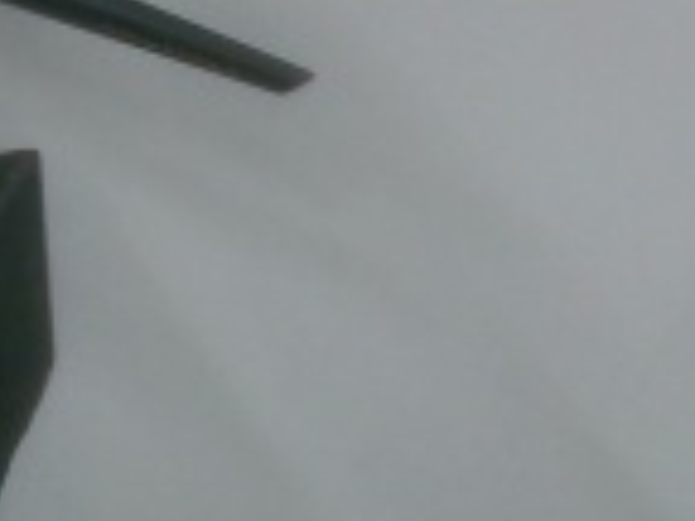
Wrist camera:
nearer the camera? pixel [296, 195] or pixel [499, 479]
Format: JSON
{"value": "pixel [499, 479]"}

Looking at this photo, what's the depth of pixel [542, 113], in inches? No need to be exact. Format: JSON
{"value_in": 13}

camera to pixel [581, 494] distance pls
Answer in inches. No need to be exact. Format: JSON
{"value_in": 10}

Give the 3D distance separating pixel [542, 113] and pixel [296, 195]. Answer in inches. No need to be exact. Format: JSON
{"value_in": 4}

Out of pixel [615, 407] and pixel [267, 41], which one is the farther away? Format: JSON
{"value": "pixel [267, 41]"}

